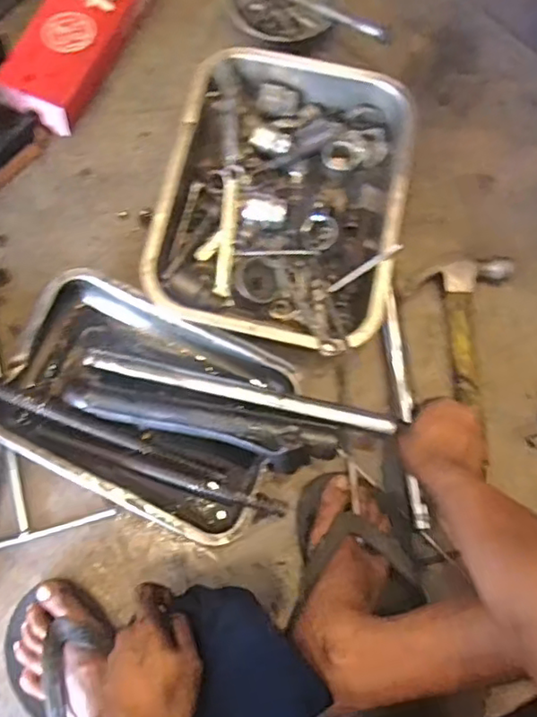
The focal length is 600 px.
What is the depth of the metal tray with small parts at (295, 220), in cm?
72.6
